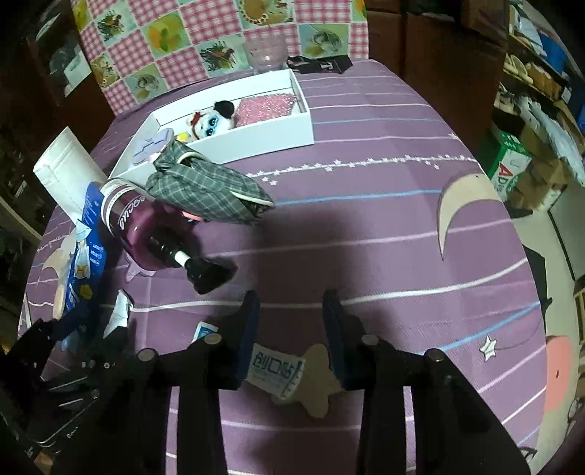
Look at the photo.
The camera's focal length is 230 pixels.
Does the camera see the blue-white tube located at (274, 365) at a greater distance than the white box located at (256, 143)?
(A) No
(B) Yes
(A)
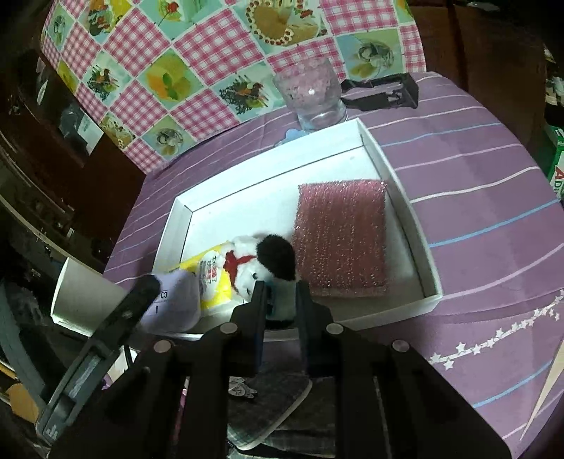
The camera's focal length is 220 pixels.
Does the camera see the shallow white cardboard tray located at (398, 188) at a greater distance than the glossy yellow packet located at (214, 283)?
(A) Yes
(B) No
(B)
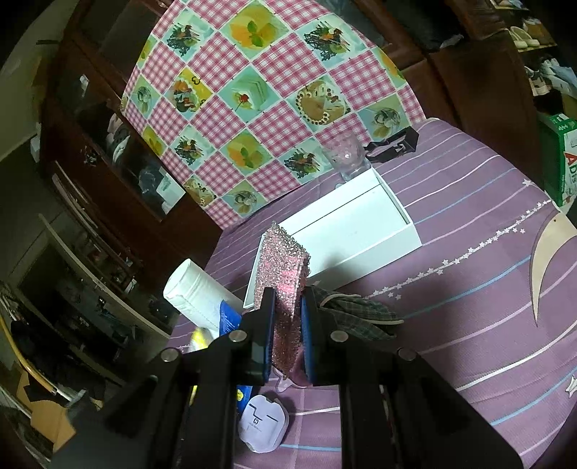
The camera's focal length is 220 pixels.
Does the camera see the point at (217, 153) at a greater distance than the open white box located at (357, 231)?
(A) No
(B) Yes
(B)
